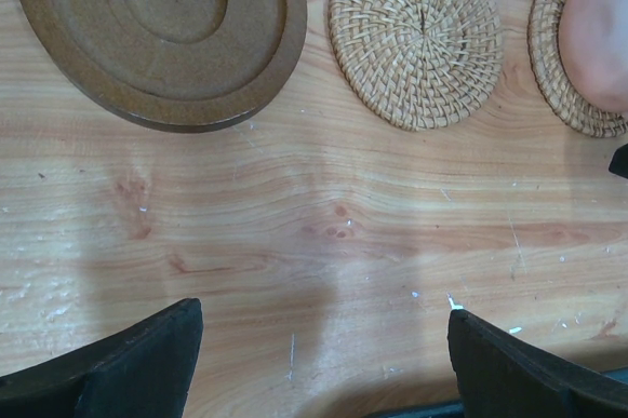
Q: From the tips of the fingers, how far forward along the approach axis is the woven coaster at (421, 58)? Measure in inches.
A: Looks like 5.2 in.
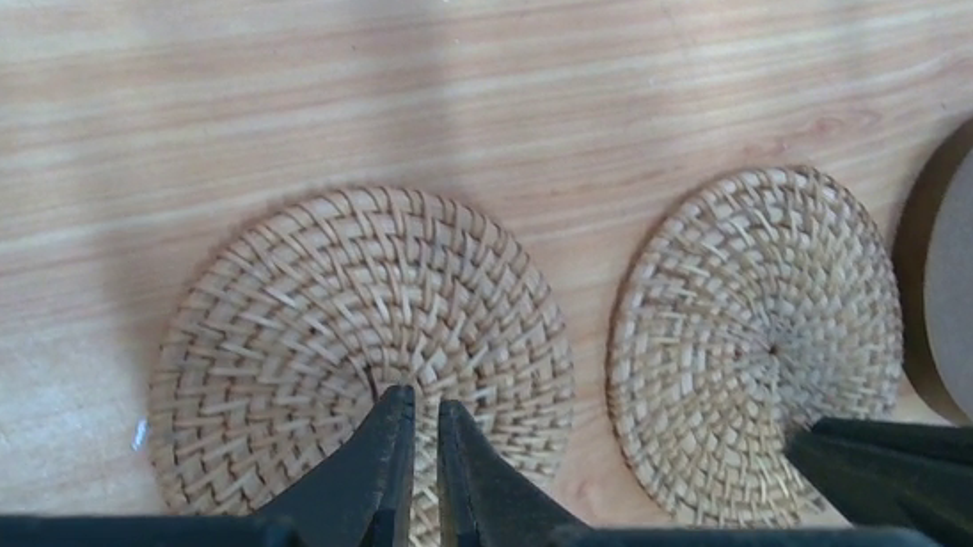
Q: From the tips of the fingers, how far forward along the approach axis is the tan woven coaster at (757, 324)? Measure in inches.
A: Looks like 1.8 in.
